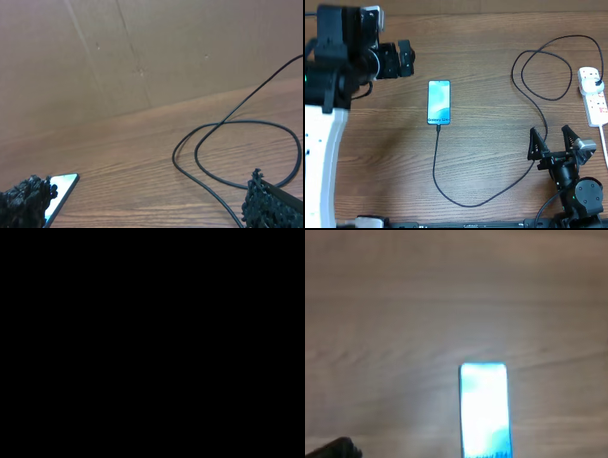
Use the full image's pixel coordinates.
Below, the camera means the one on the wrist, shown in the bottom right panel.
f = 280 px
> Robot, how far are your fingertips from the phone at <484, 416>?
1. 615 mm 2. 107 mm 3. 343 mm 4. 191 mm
3
